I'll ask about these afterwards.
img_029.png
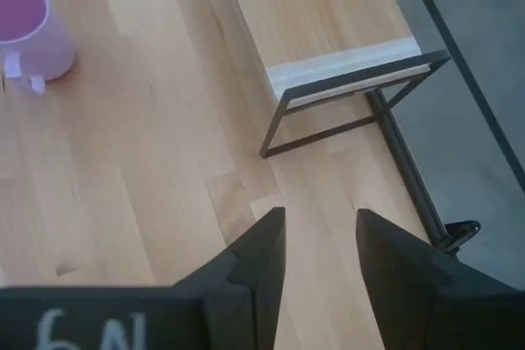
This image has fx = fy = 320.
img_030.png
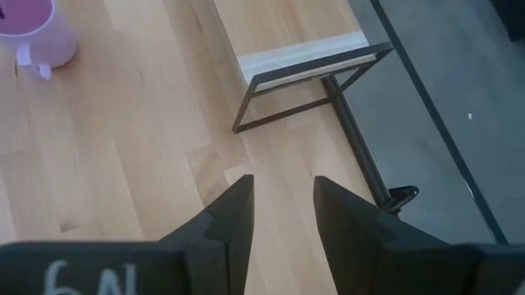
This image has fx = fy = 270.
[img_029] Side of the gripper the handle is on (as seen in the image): left
